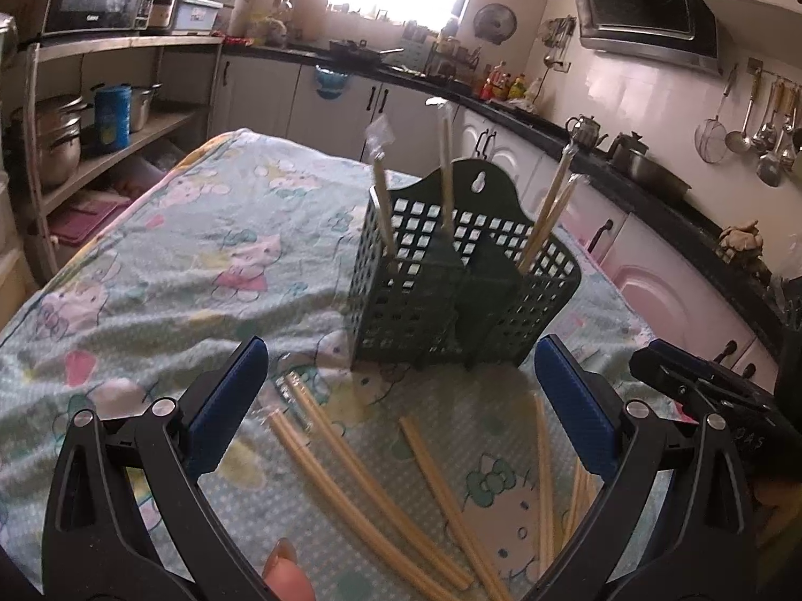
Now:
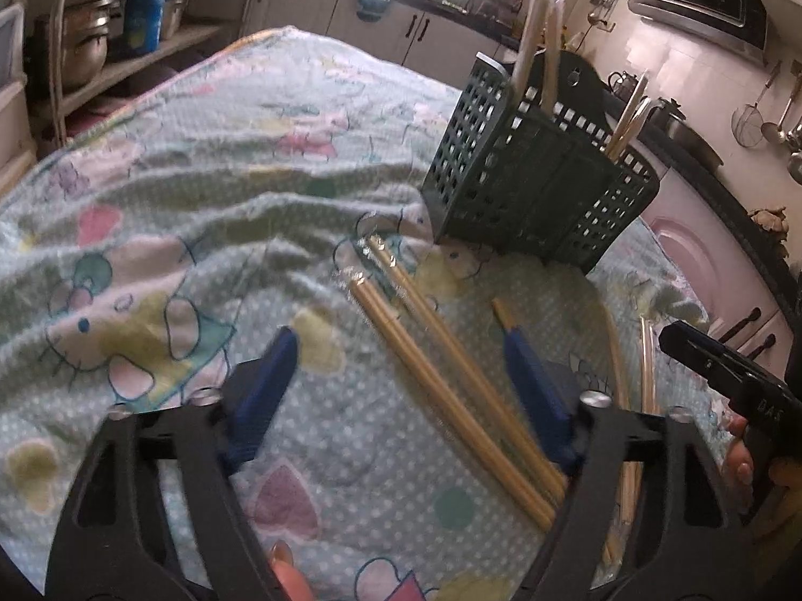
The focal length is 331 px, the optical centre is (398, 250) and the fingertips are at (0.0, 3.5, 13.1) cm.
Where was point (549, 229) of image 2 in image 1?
[465, 338]
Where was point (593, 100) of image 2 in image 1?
[505, 198]
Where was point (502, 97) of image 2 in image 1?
[378, 247]
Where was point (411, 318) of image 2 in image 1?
[319, 444]
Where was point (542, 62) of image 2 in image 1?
[438, 179]
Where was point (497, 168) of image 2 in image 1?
[390, 306]
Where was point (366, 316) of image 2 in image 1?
[281, 445]
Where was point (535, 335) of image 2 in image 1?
[443, 446]
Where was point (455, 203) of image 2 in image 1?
[360, 336]
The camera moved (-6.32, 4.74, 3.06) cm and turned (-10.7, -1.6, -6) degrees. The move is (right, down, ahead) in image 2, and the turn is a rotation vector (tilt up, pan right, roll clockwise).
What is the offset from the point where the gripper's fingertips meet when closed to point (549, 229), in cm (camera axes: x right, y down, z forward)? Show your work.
Same point in image 1: (465, 338)
Lens distortion: too large to triangulate
Estimated depth ~ 24.2 cm
Right of the camera ~ 11.9 cm
Down from the camera ~ -1.7 cm
Offset = (right, down, depth) - fingertips = (11.9, -1.7, 24.2) - (0.0, 3.5, 13.1) = (11.9, -5.2, 11.1) cm
Is that point where the fingertips would close? no
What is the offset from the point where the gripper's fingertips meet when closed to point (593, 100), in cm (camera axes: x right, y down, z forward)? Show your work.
Same point in image 1: (505, 198)
Lens distortion: too large to triangulate
Estimated depth ~ 23.2 cm
Right of the camera ~ 17.1 cm
Down from the camera ~ -13.2 cm
Offset = (right, down, depth) - fingertips = (17.1, -13.2, 23.2) - (0.0, 3.5, 13.1) = (17.1, -16.7, 10.1) cm
Is that point where the fingertips would close? no
